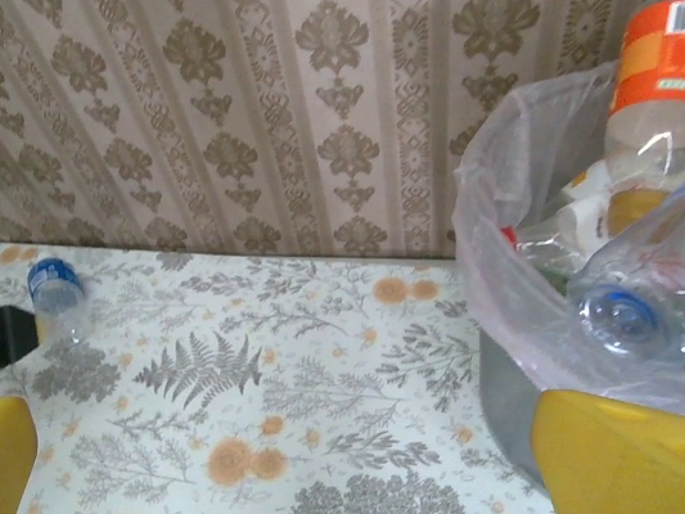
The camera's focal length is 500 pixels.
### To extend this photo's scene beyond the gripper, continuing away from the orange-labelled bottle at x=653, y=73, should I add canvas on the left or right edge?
Left

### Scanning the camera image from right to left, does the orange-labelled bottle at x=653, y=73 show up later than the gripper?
No

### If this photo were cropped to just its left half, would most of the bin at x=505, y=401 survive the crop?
No

